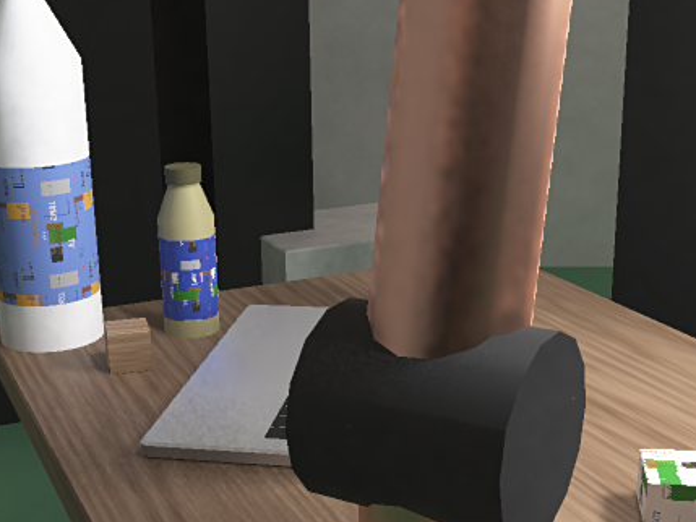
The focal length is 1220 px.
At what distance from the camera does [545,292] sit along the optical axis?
113.5 cm

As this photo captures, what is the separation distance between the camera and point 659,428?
83.4 centimetres

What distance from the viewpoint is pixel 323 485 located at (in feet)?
1.67

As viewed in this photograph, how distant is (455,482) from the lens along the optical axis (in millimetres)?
464

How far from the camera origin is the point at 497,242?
47.5 centimetres

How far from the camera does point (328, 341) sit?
0.50 metres

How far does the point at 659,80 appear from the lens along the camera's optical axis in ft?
4.11

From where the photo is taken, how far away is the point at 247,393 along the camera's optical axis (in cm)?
87.3

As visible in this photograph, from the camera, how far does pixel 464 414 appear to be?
0.46 metres

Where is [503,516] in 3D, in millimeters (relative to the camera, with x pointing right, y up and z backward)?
(59, -97, -461)

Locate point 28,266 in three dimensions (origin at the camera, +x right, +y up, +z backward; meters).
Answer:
(-0.259, -0.004, -0.977)
